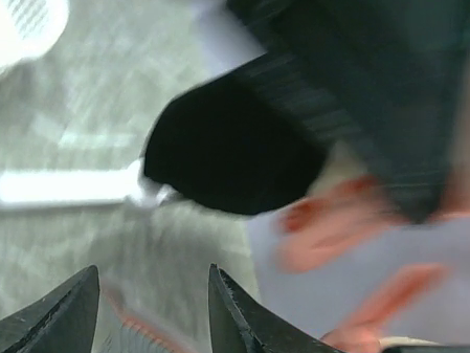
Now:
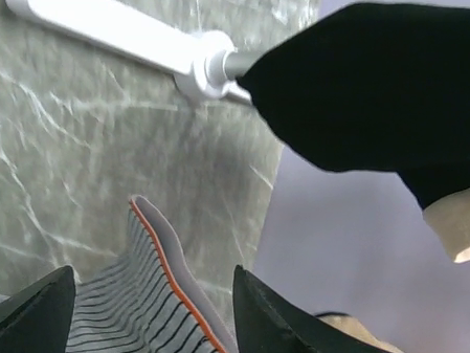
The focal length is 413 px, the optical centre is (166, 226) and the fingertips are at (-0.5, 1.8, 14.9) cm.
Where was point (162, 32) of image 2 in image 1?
[97, 176]
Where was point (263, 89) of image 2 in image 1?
[166, 171]
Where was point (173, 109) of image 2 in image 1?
[130, 226]
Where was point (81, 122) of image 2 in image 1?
[62, 260]
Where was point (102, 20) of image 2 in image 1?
[49, 188]
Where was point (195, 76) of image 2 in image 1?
[131, 199]
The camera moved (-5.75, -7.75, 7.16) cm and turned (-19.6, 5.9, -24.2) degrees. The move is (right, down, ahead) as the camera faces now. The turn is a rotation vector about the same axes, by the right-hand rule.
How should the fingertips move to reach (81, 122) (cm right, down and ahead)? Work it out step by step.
Same point in image 1: (62, 260)
Lens distortion: small
Without the rotation = (62, 260) rotated by (19.6, -5.9, 24.2) degrees = (36, 59)
Disparity in y = 59 - 122 = -63 px
Pixels from centre = 59 - 226 = -167 px
Depth = (focal length · move down - pixels from centre · move ahead) / disparity = (413 · (-7.75) - (-167) · 7.16) / (-63) = (-3200.75 - (-1195.72)) / (-63) = -2005.03 / (-63) = 31.8 cm
Right of the camera = (x - centre x) · depth / focal length = (81 - 166) · 31.8 / 413 = -6.5 cm
Down from the camera = (y - centre y) · depth / focal length = (122 - 226) · 31.8 / 413 = -8.0 cm
From the fingertips = (right, down, depth) - fingertips = (-6.5, -8.0, 31.8) - (-0.5, 1.8, 14.9) = (-6.0, -9.8, 16.9) cm
Between the fingers? no
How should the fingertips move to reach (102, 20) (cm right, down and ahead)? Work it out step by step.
Same point in image 1: (49, 188)
Lens distortion: small
Without the rotation = (49, 188) rotated by (19.6, -5.9, 24.2) degrees = (48, -30)
Disparity in x = 48 - 102 = -54 px
Pixels from centre = 48 - 166 = -118 px
Depth = (focal length · move right - pixels from centre · move ahead) / disparity = (413 · (-5.75) - (-118) · 7.16) / (-54) = (-2374.75 - (-844.88)) / (-54) = -1529.87 / (-54) = 28.3 cm
Right of the camera ≈ -4.4 cm
Down from the camera ≈ -14.3 cm
From the fingertips = (right, down, depth) - fingertips = (-4.4, -14.3, 28.3) - (-0.5, 1.8, 14.9) = (-3.9, -16.1, 13.4) cm
Between the fingers? no
